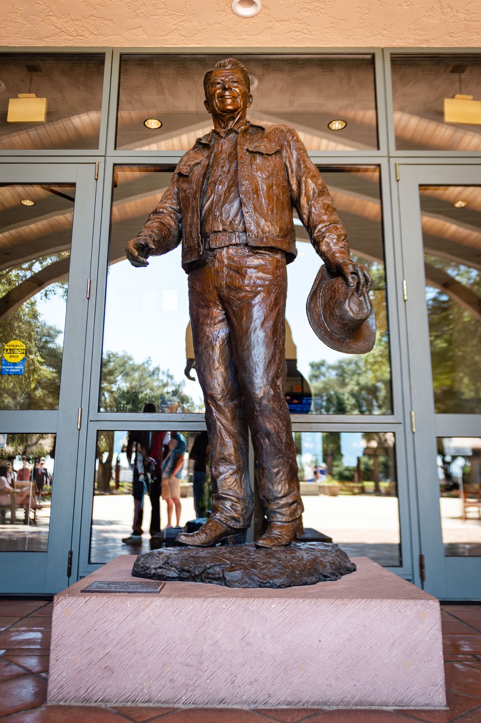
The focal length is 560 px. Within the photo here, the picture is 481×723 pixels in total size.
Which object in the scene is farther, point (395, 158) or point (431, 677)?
point (395, 158)

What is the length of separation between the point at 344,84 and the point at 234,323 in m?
2.69

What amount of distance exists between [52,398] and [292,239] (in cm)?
197

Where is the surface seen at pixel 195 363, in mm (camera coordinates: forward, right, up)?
(2828, -228, -8)

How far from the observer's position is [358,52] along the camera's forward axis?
4195 mm

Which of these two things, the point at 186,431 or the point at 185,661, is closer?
the point at 185,661

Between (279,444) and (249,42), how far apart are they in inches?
125

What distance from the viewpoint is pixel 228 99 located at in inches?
105

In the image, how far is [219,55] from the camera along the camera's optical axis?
4.23 m

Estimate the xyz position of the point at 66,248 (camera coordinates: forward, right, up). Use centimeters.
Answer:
(387, -119, 78)

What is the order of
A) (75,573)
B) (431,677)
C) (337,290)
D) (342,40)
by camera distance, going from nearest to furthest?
(431,677), (337,290), (75,573), (342,40)

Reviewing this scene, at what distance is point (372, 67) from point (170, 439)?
3.12 m

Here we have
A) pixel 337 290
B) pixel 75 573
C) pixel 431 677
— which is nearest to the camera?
pixel 431 677

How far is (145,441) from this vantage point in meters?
3.65

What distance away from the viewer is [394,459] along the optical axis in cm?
361

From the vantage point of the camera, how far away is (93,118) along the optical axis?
13.4 feet

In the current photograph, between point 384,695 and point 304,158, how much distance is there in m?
2.22

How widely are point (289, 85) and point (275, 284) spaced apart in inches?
95.7

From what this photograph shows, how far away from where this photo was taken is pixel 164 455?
364 cm

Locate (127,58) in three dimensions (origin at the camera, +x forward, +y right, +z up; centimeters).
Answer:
(423, -85, 227)

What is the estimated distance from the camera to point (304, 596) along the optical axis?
1.88 meters

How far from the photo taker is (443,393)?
12.5ft

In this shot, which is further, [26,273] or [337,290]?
[26,273]
